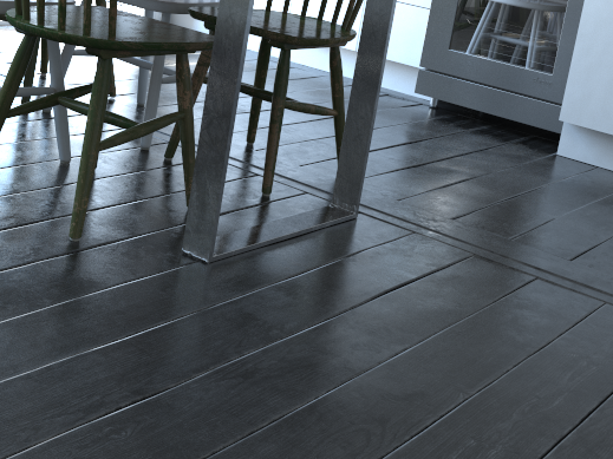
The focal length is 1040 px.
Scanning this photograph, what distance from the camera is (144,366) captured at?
1800 millimetres

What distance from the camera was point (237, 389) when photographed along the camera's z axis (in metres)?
1.78

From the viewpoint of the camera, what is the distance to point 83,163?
89.1 inches

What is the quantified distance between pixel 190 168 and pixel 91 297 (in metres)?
0.62

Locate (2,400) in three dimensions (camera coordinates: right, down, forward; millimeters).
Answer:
(-458, 254, 1618)

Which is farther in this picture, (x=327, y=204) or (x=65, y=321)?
(x=327, y=204)

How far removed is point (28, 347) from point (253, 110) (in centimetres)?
160

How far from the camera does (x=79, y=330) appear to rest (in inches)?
74.2

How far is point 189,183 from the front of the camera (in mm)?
2577

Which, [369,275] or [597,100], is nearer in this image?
[369,275]

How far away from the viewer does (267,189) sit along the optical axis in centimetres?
282

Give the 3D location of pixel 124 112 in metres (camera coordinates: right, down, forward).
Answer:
(-0.60, -0.39, 3.43)

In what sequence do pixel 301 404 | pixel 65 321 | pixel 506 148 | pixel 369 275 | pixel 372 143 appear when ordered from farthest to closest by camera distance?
pixel 506 148 > pixel 372 143 > pixel 369 275 > pixel 65 321 > pixel 301 404

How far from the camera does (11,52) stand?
4095 mm

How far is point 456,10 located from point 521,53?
1.10ft

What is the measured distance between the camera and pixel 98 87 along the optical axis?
2.25 m

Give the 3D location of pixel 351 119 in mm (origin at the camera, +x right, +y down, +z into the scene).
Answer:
(118, -288, 2726)

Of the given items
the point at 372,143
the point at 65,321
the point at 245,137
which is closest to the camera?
the point at 65,321

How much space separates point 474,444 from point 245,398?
1.24 feet

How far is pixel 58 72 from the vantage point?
270cm

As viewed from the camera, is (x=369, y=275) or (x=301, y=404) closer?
(x=301, y=404)

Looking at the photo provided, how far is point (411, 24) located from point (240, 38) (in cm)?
248

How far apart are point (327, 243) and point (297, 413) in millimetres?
855
